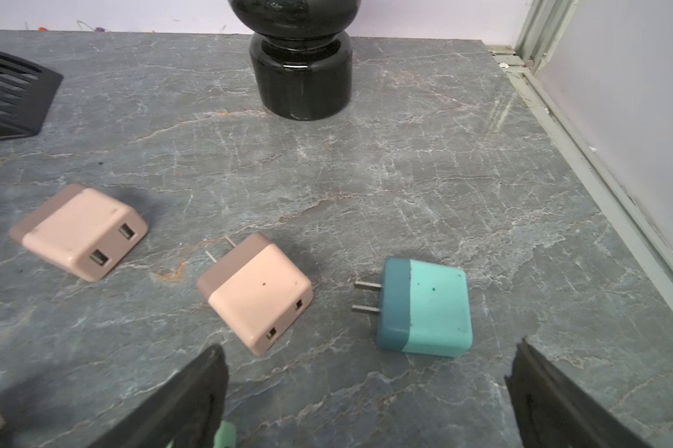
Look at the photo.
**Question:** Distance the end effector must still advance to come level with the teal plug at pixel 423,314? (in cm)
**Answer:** 4.7 cm.

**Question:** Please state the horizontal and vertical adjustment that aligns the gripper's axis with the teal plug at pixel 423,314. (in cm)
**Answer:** 3.0 cm right, 2.8 cm down.

